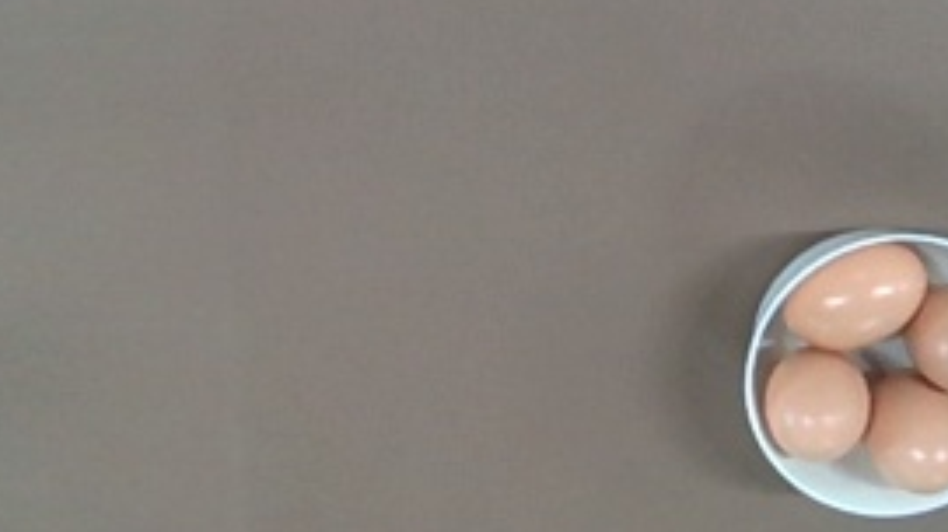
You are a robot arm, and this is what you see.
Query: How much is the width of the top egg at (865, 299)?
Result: I'd say 1.4 inches.
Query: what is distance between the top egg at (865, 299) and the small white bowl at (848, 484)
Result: The distance is about 3.1 inches.
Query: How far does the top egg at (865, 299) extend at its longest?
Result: I make the top egg at (865, 299) about 2.1 inches.
